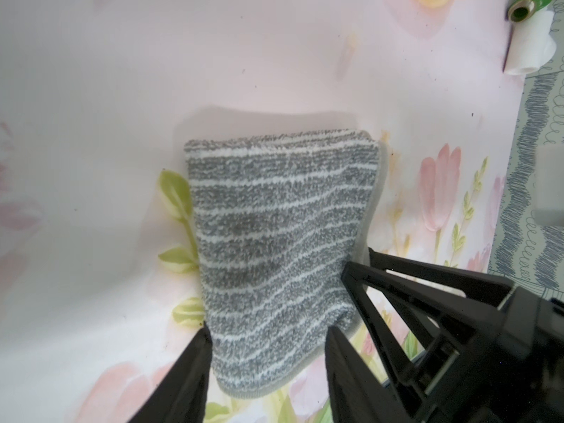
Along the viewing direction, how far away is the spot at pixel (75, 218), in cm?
9.5 centimeters
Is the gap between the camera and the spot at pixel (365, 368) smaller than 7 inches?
Yes
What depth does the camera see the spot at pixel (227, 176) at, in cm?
10.6 centimeters
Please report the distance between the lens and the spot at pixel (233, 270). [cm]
11.7 centimeters
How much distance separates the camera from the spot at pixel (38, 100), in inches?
3.3 inches
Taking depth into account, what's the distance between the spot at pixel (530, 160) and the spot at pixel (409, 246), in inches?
15.2 inches
